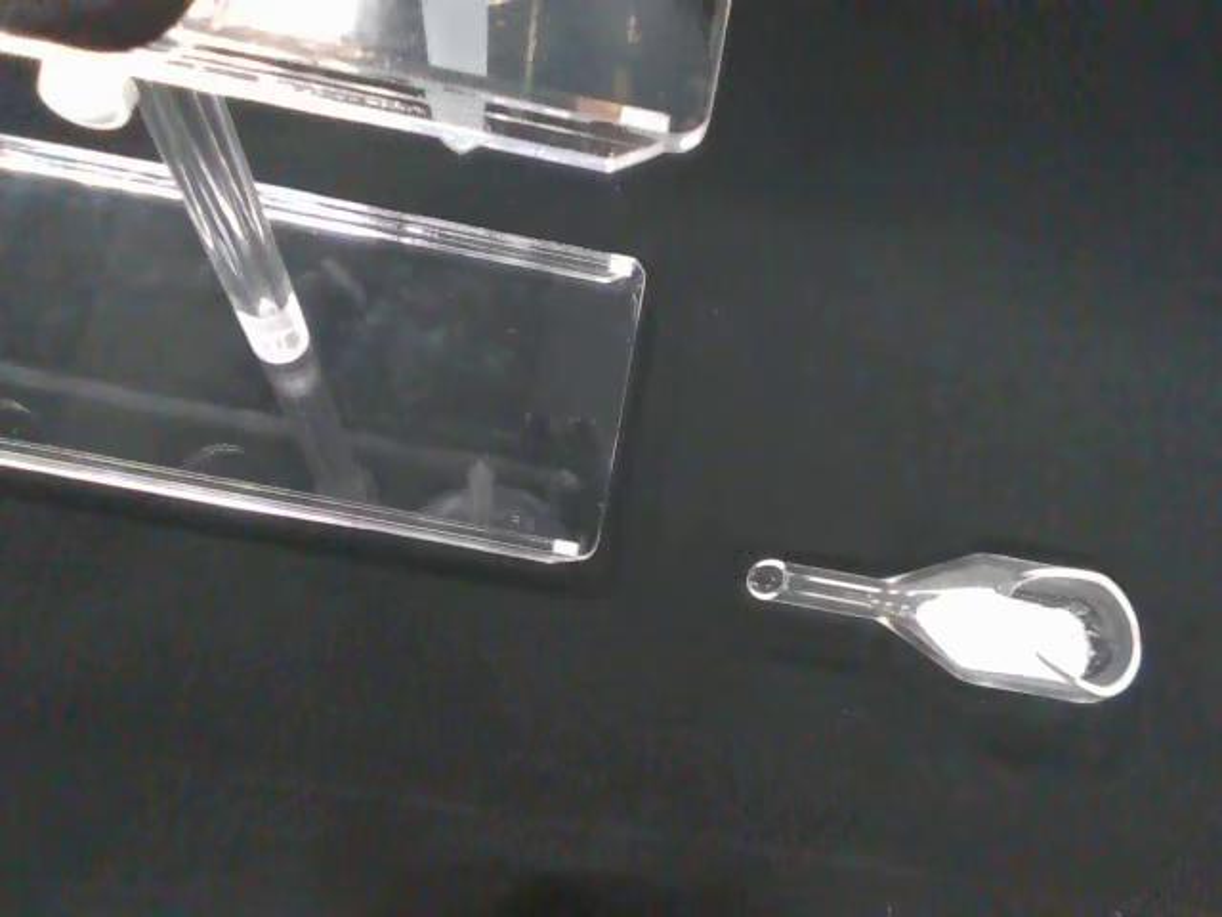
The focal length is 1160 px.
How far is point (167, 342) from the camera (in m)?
0.336
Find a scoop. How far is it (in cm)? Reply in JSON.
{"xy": [993, 623], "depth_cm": 32.3}
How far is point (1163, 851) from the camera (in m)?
0.316
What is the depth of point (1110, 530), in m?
0.346
